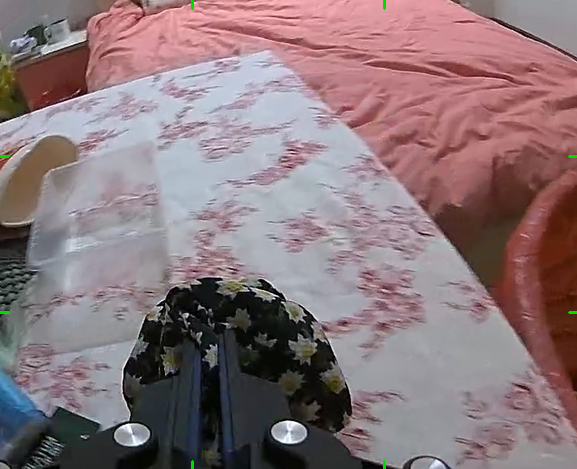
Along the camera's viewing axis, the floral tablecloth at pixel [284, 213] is 25 cm out.
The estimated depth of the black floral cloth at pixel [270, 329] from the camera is 13 cm.
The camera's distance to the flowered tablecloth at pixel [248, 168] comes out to 29 cm.
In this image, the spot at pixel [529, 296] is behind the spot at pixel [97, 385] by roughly 3 cm.
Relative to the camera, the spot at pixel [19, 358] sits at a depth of 18 cm.
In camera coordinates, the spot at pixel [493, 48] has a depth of 114 cm.
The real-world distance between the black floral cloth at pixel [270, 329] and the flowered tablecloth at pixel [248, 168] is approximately 18 cm.
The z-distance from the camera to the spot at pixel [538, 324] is 19 cm.
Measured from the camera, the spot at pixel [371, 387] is 16 cm away.
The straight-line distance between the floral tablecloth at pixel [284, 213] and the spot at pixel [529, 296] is 14 cm.
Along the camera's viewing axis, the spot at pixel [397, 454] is 14 cm out.
